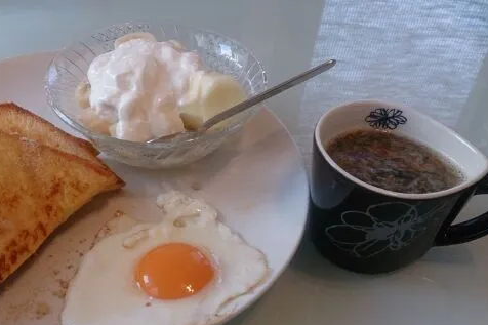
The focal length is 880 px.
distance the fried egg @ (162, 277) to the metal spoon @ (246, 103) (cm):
11.3
